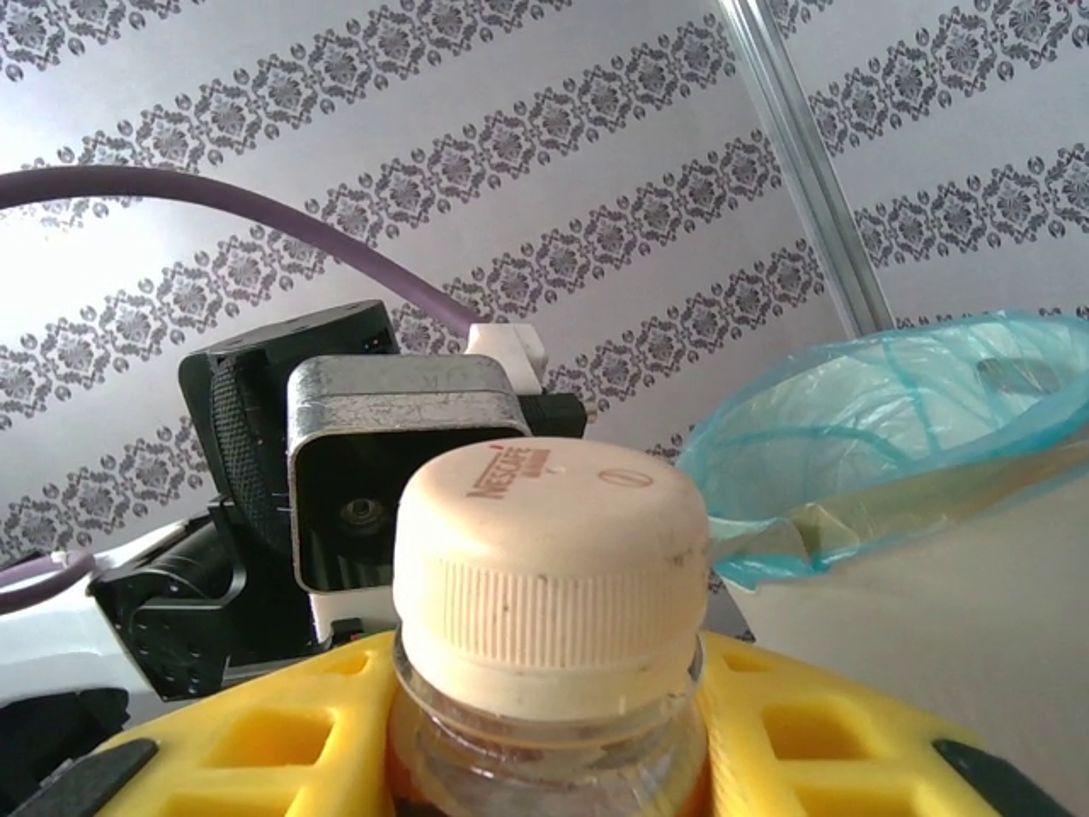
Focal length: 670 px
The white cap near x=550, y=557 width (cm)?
3
